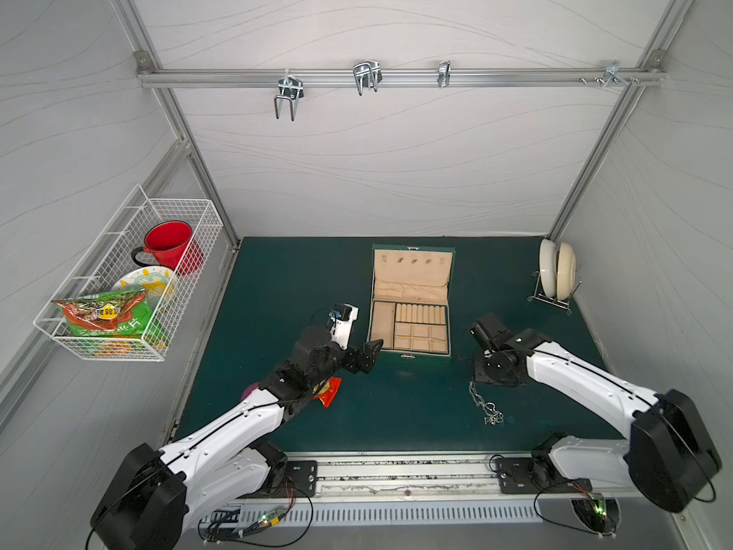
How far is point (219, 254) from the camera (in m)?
1.212
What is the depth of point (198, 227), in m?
0.715
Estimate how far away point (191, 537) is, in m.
0.687
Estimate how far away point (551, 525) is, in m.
0.697
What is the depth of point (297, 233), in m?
1.247
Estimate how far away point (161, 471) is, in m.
0.436
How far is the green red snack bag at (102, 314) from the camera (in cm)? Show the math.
True size ≈ 7.2 cm
Endpoints: (101, 292), (104, 335)
Apparent size = sqrt((104 - 101)^2 + (335 - 292)^2) = 43 px
Focal length ≈ 340 px
Distance = focal length * true size / apparent size = 340 * 7.2 / 43 = 56.9 cm
